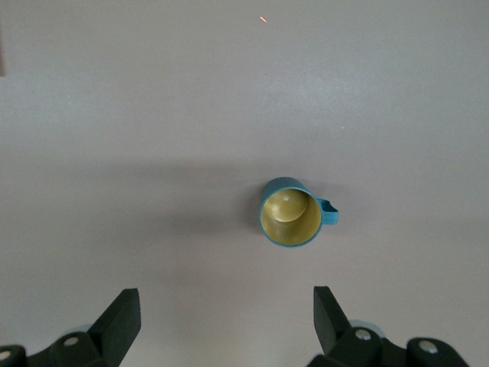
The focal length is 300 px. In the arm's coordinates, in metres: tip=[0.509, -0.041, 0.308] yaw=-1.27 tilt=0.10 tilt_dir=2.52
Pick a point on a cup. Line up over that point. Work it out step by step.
Cup: at (294, 215)
Where the gripper would land: (252, 188)
Offset right in the picture ≈ 0.066 m
Offset up in the picture ≈ -0.044 m
Picture right, in the arm's axes = (cos(yaw), sin(yaw)) = (cos(-1.27), sin(-1.27)) = (0.296, -0.955)
Picture up, in the arm's axes = (-sin(yaw), cos(yaw)) = (0.955, 0.296)
Move = offset right · picture right + offset up · picture up = 0.066 · (0.296, -0.955) + (-0.044) · (0.955, 0.296) = (-0.022, -0.076) m
Target = tip + move = (0.509, -0.041) + (-0.022, -0.076) = (0.487, -0.117) m
Distance to move = √((-0.022)² + (-0.076)²) = 0.079 m
Lined up before moving (within 0.02 m)? 0.079 ≥ 0.02, so no
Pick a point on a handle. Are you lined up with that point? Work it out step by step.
Handle: at (330, 213)
Where the gripper would land: (252, 188)
Offset right in the picture ≈ 0.105 m
Offset up in the picture ≈ -0.019 m
Picture right, in the arm's axes = (cos(yaw), sin(yaw)) = (cos(-1.27), sin(-1.27)) = (0.296, -0.955)
Picture up, in the arm's axes = (-sin(yaw), cos(yaw)) = (0.955, 0.296)
Move = offset right · picture right + offset up · picture up = 0.105 · (0.296, -0.955) + (-0.019) · (0.955, 0.296) = (0.013, -0.106) m
Target = tip + move = (0.509, -0.041) + (0.013, -0.106) = (0.522, -0.147) m
Distance to move = √(0.013² + (-0.106)²) = 0.107 m
Lined up (within 0.02 m)? 0.107 ≥ 0.02, so no
